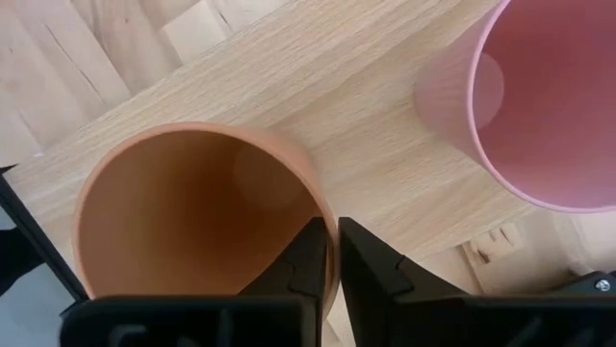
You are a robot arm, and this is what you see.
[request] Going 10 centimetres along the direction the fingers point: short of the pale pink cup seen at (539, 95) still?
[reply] No.
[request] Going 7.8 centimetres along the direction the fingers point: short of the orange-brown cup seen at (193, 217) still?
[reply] No.
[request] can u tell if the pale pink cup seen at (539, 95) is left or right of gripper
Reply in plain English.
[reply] From what I can see, right.
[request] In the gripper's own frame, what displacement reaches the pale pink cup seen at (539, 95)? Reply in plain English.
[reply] It's 11.4 centimetres right, 3.8 centimetres up and 7.4 centimetres forward in the gripper's frame.
